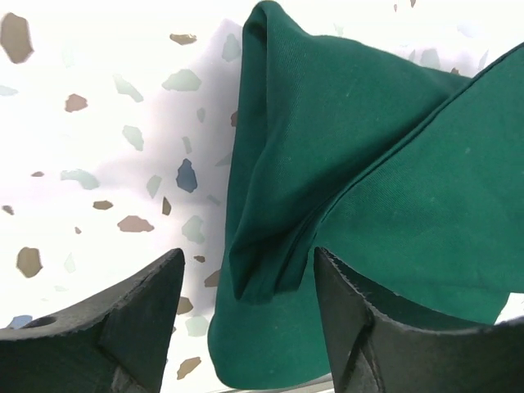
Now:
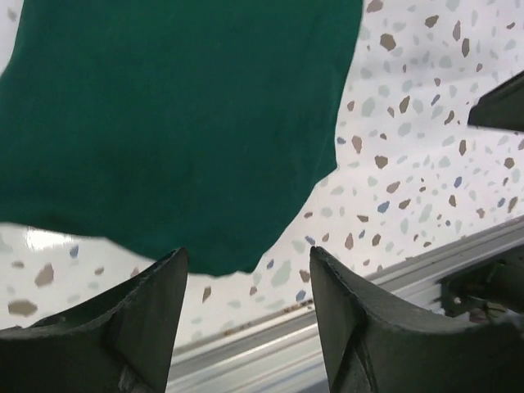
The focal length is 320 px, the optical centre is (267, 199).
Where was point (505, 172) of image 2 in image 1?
out of view
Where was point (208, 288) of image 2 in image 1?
hidden
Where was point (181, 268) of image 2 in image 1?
on the gripper
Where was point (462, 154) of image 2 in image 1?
out of view
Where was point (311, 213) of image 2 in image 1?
hidden
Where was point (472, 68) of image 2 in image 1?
out of view
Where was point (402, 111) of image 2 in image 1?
out of view
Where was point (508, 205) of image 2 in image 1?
out of view
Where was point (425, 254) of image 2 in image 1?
hidden
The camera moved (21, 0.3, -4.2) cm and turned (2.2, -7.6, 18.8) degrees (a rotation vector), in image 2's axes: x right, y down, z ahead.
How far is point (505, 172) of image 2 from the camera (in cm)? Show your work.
Match in image 1: out of view, so can't triangulate
Depth by eye ≈ 44.9 cm
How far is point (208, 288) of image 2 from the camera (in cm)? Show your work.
Match in image 1: hidden, so can't triangulate
Depth by eye ≈ 33.3 cm
